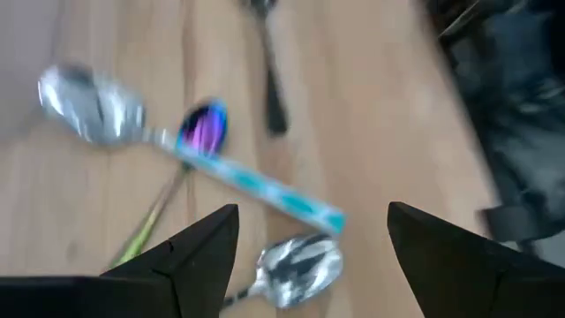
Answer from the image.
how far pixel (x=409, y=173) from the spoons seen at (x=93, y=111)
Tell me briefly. I'd say 23.9 centimetres.
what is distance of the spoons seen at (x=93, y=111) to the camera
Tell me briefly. About 19.2 centimetres from the camera.
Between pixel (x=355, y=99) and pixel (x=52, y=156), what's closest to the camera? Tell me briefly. The closer one is pixel (x=52, y=156).
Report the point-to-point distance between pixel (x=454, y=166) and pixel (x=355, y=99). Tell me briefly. ~10.3 centimetres
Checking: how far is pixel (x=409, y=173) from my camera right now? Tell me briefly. Its depth is about 23.3 centimetres.
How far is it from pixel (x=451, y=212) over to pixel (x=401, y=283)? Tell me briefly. Estimated: 7.5 centimetres.
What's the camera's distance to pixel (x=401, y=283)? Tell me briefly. That's 19.8 centimetres.
